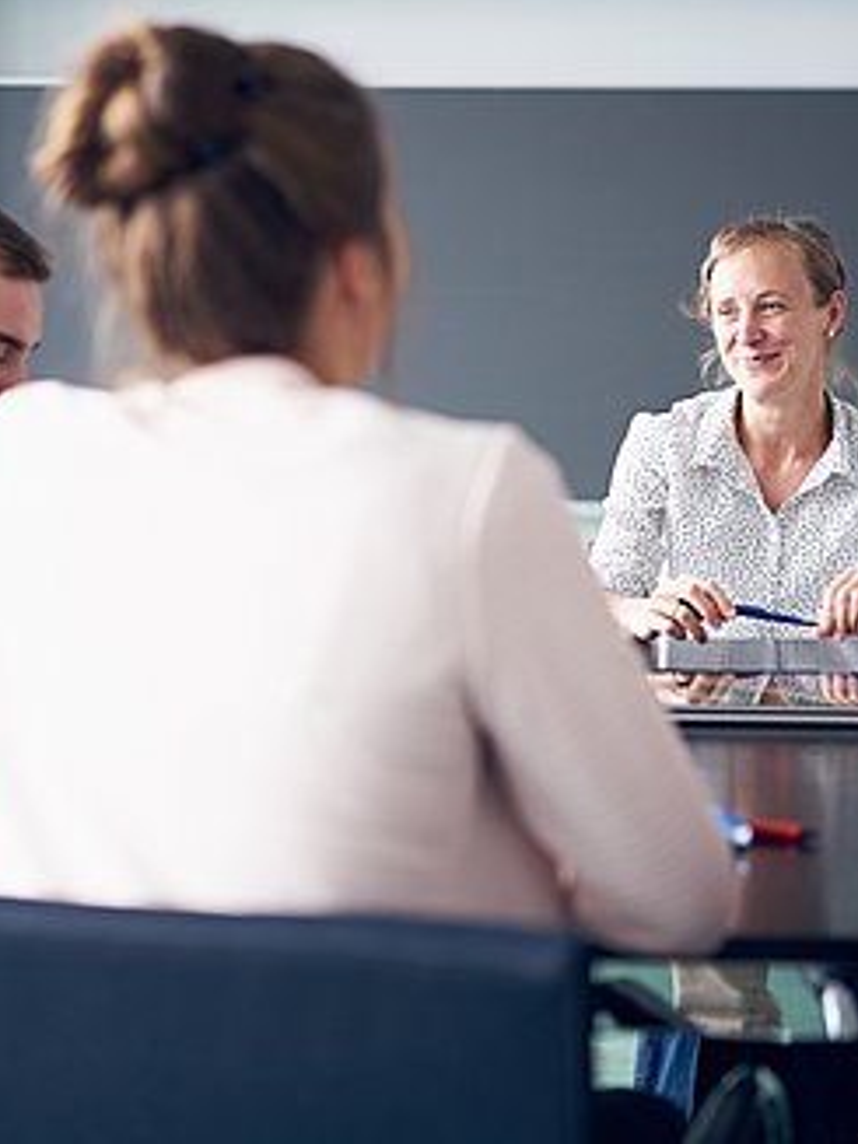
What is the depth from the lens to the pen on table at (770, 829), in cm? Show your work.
Edge pixels: (722, 823), (811, 836)
Physical size parallel to the image plane: about 7.9 cm
Size in pixels = sqrt((811 - 722)^2 + (836 - 823)^2) = 90 px
Focal length: about 3800 px
Distance from the camera = focal length * physical size / size in pixels = 3800 * 7.9 / 90 = 333.6 cm
